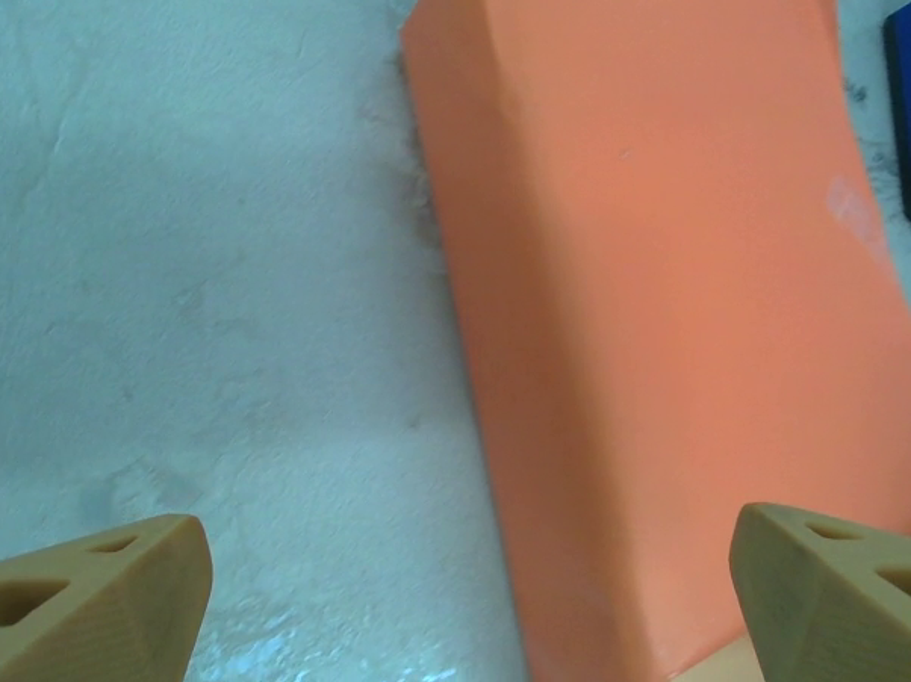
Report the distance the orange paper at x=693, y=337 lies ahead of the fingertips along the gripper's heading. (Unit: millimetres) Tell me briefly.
Around 79 mm forward.
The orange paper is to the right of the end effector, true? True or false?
True
